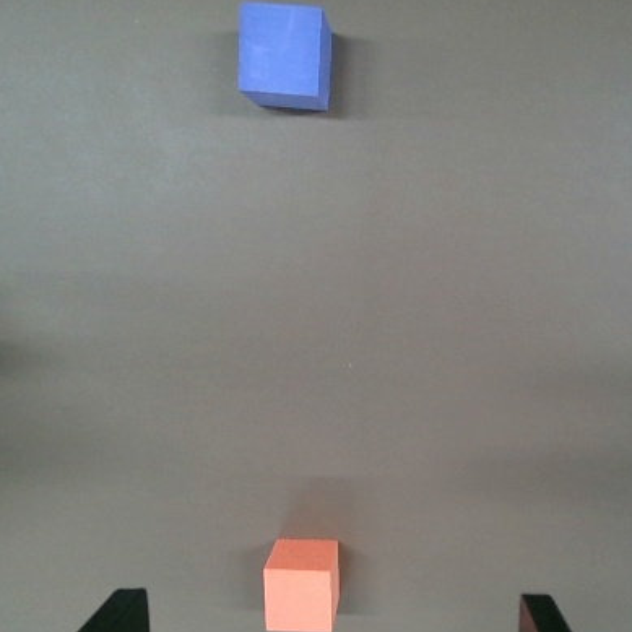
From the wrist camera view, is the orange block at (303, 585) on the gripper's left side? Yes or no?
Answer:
Yes.
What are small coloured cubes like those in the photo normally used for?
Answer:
They are normally used for stacking and building.
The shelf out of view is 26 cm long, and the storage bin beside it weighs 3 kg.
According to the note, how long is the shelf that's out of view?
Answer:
26 cm
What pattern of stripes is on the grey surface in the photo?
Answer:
The grey surface has no stripes; it is plain.
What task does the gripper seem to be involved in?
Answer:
Picking up or arranging blocks
